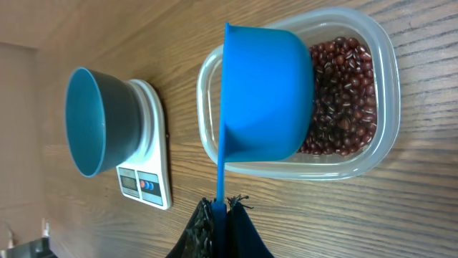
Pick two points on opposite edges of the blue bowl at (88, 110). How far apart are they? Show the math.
Physical size ≈ 13.8 cm
Edge pixels: (103, 74), (103, 170)
Size in pixels = 170 - 74 = 96 px
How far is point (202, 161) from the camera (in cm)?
33.7
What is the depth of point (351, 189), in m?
0.212
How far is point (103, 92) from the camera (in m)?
0.309
